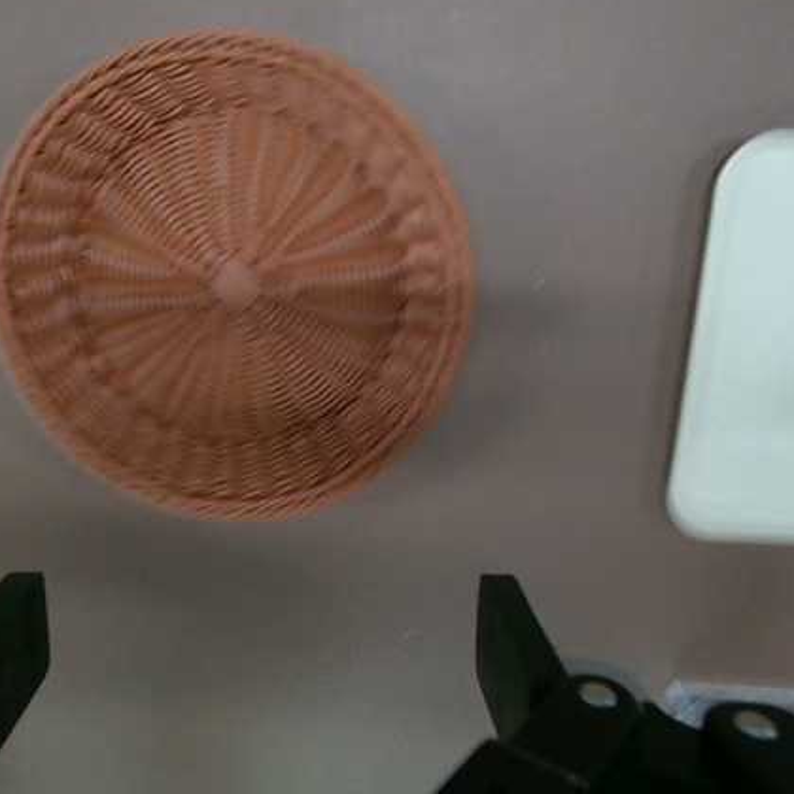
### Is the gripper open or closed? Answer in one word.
Open

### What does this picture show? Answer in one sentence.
A round, orange-brown woven basket and part of a white object with rounded corners are seen from above, with black gripper fingers at the bottom of the view.

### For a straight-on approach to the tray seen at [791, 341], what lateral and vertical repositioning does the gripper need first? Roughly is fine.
right 32 cm, up 1 cm

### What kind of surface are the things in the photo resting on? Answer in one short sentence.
They are on a plain, smooth, grey-brown surface.

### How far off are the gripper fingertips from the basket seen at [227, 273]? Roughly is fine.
roughly 33 cm

